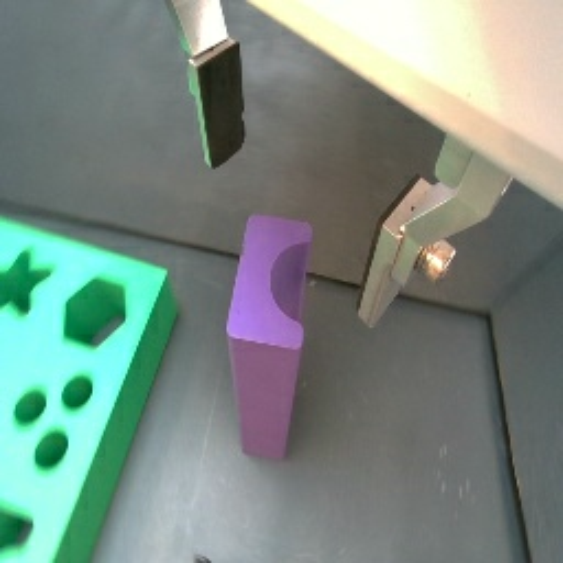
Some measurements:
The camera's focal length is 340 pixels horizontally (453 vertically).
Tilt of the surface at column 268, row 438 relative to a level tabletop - 89 degrees
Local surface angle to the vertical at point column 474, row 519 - 90 degrees
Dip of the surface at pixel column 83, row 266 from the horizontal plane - 0 degrees
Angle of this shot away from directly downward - 36 degrees
